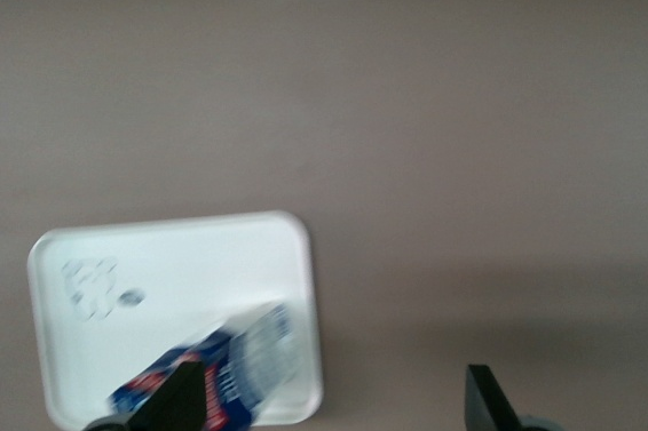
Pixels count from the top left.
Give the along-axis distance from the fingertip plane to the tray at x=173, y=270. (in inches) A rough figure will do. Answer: 12 in.
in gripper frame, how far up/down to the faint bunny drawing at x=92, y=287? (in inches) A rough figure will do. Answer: 2 in down.
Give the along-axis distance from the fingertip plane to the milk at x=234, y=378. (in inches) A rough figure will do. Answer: 6 in.
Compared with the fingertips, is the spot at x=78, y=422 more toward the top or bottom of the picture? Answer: Bottom.
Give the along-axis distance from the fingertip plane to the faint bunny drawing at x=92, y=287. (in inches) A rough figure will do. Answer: 12 in.
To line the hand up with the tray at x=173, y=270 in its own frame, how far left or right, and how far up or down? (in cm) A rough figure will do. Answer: 19 cm left; 3 cm down.
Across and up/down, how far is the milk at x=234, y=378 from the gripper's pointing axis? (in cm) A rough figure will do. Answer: 8 cm left; 7 cm down.
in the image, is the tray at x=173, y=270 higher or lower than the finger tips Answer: Higher.
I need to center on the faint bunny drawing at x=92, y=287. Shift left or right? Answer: Left.
